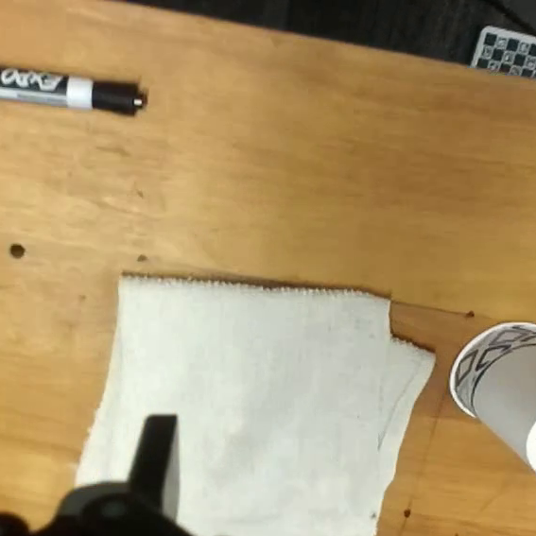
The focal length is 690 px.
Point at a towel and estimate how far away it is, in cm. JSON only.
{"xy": [257, 415], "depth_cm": 47.1}
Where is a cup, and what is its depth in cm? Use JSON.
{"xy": [520, 398], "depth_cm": 38.8}
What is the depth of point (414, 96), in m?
0.399
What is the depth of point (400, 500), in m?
0.500
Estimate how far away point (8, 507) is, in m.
0.501
